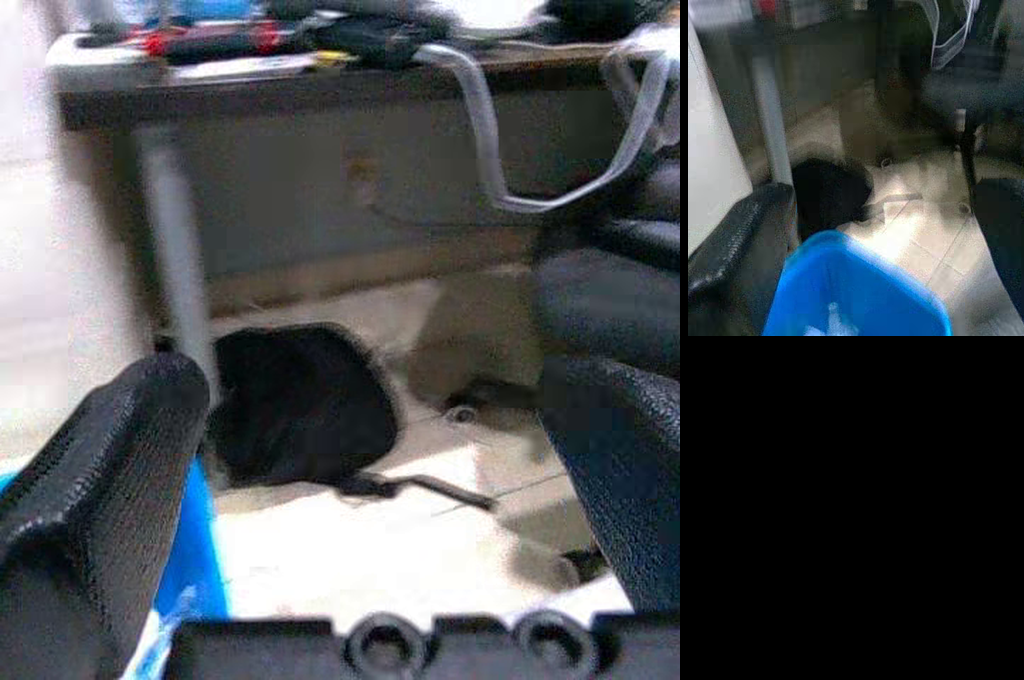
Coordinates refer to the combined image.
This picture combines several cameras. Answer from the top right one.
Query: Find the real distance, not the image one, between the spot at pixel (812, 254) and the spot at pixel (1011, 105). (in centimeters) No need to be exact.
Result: approx 75 centimeters
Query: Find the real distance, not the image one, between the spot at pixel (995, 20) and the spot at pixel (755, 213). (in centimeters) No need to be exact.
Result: approx 108 centimeters
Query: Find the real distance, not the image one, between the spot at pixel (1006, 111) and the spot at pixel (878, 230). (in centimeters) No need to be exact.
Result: approx 58 centimeters
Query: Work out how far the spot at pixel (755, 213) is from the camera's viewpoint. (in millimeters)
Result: 72 millimeters or so.
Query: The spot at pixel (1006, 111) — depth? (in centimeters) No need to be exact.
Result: Approximately 93 centimeters.
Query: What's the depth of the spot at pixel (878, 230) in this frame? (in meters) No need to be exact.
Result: I'd say 0.90 meters.
